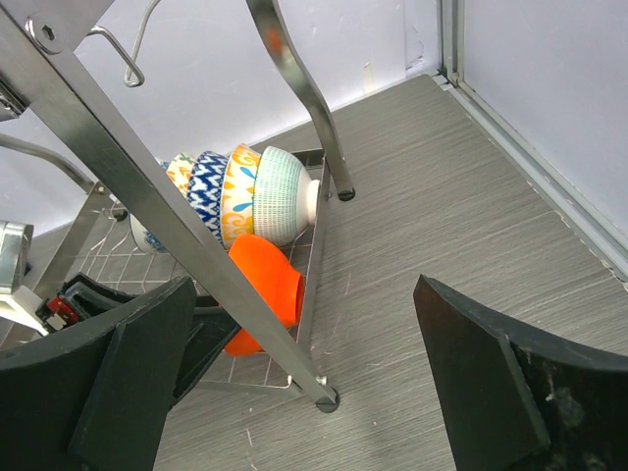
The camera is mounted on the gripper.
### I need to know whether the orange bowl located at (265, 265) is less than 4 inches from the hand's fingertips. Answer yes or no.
No.

